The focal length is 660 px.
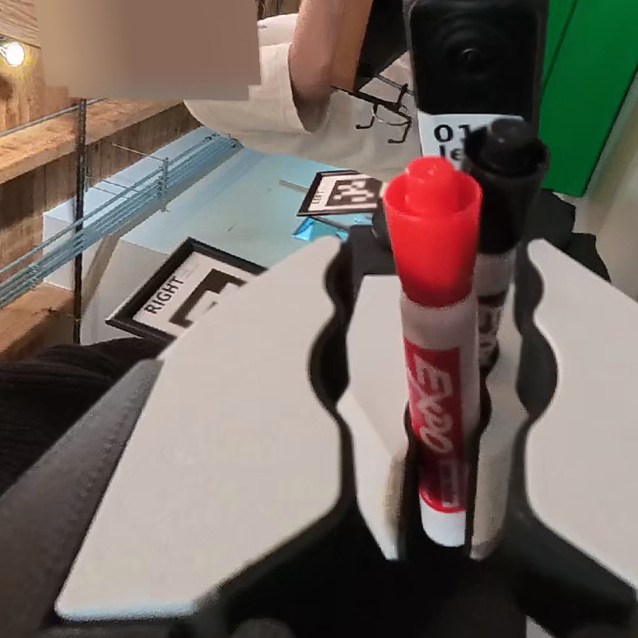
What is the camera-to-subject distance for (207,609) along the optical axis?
6.8cm

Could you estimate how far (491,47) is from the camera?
0.201 m

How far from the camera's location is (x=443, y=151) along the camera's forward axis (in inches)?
9.66

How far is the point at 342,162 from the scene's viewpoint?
102.9 centimetres

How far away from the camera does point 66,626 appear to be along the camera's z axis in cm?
6.9
